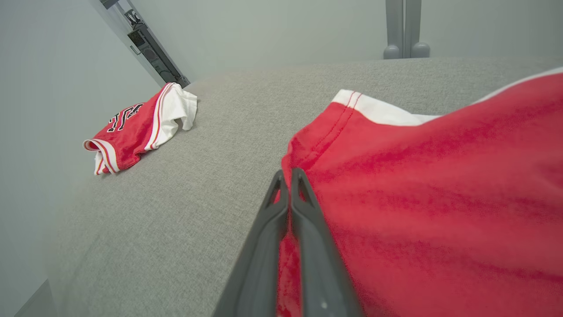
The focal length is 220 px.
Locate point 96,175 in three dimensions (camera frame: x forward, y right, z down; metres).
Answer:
(0.392, -0.341, 0.033)

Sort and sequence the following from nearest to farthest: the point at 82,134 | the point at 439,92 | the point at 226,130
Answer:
1. the point at 439,92
2. the point at 226,130
3. the point at 82,134

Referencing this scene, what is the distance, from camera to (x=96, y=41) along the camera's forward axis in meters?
0.69

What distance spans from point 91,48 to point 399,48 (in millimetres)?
939

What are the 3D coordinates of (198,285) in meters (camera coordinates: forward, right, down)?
(0.172, -0.066, 0.102)

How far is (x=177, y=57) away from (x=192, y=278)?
1.11 metres

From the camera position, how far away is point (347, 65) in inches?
12.80

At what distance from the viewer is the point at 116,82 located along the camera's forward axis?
2.487ft

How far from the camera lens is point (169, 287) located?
182mm

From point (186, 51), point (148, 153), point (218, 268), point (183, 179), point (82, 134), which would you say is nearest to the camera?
point (218, 268)

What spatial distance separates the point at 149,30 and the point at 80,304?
3.541 feet

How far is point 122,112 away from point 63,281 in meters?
0.33

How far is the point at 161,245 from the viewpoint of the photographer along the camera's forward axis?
0.21 m

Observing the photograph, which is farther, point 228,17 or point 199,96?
point 228,17

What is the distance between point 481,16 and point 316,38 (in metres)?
0.38

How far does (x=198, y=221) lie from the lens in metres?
0.21

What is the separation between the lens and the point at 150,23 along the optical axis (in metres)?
0.93

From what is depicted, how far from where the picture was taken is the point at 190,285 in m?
0.17

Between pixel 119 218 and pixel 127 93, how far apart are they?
2.312ft

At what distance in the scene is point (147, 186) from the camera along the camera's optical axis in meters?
0.29

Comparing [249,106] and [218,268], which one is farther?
[249,106]

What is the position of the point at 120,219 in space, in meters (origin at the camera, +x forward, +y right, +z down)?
(0.270, -0.202, 0.079)

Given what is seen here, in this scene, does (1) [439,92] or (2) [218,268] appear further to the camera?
(1) [439,92]
